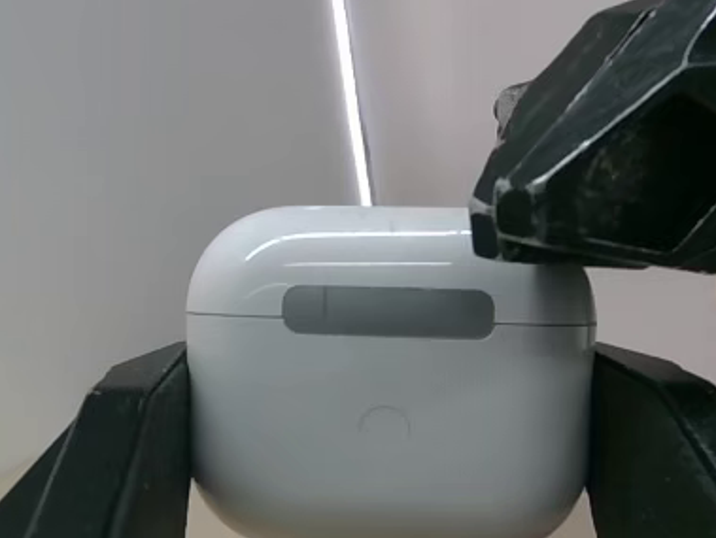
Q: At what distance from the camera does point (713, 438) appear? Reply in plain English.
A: Looking through the camera, point (713, 438) is about 6.9 centimetres away.
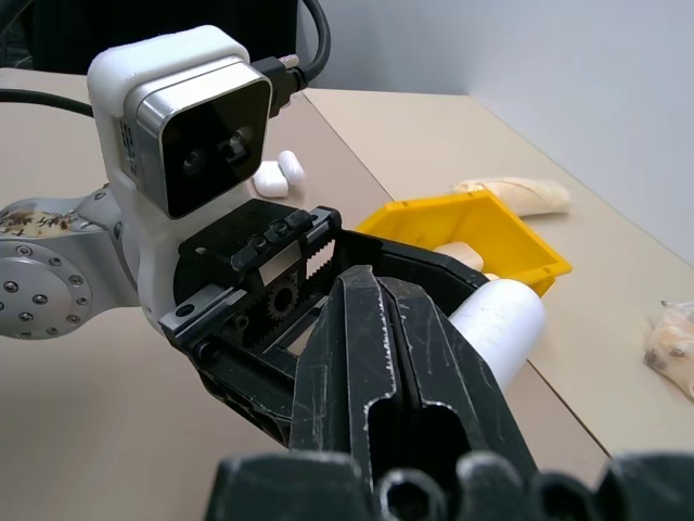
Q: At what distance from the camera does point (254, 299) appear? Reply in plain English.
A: Looking through the camera, point (254, 299) is about 14.4 centimetres away.
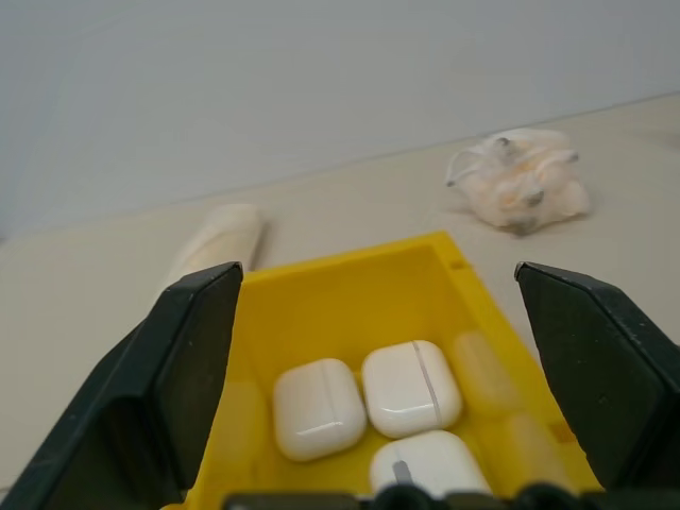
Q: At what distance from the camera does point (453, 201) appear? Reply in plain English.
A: Looking through the camera, point (453, 201) is about 38.3 centimetres away.
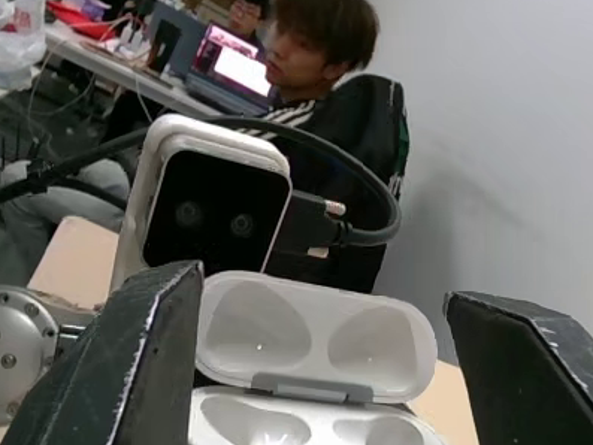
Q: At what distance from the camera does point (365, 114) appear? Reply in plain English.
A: Looking through the camera, point (365, 114) is about 112.0 centimetres away.
